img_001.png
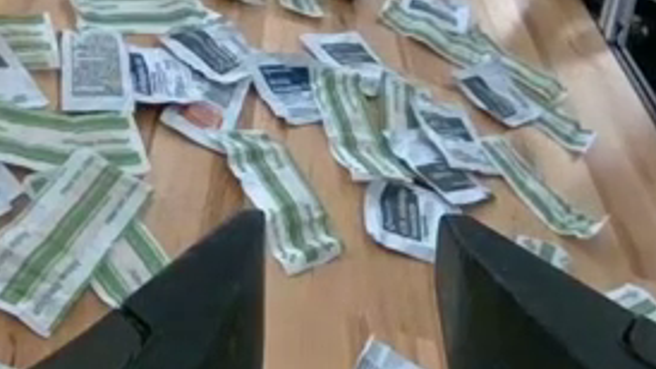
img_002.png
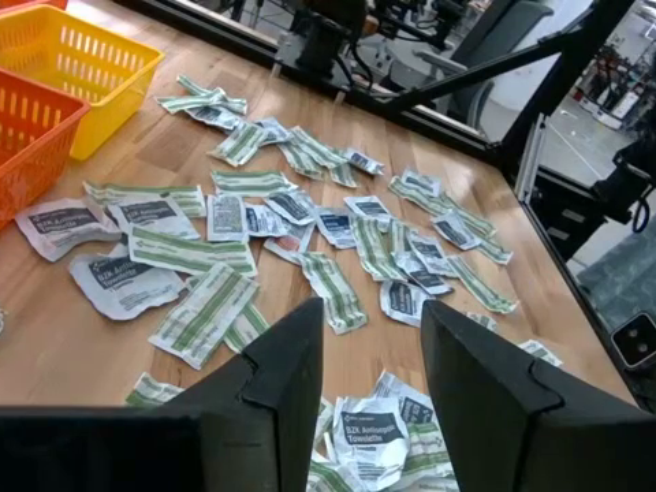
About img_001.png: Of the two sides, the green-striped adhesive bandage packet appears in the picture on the left.
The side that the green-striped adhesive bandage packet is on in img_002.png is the left.
